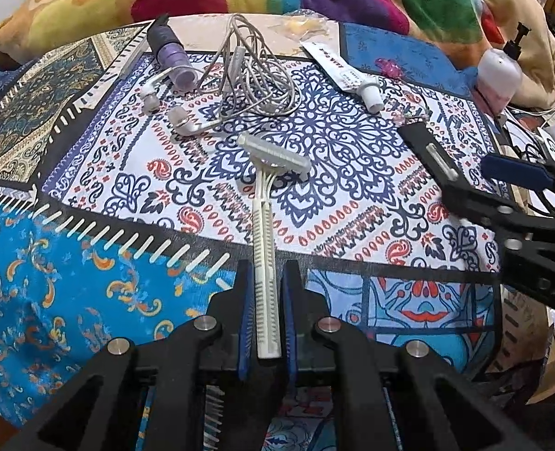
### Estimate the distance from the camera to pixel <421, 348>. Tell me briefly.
Roughly 2.6 in.

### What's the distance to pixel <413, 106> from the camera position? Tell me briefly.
Roughly 7.4 in from the viewpoint.

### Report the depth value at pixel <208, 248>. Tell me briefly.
Close to 5.3 in.

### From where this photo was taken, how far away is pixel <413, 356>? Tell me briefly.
Estimated at 2.6 in.

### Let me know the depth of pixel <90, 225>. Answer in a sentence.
Pixel <90, 225> sits about 5.3 in away.

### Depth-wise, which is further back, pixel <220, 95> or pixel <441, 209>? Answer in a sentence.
Pixel <220, 95> sits farther back.

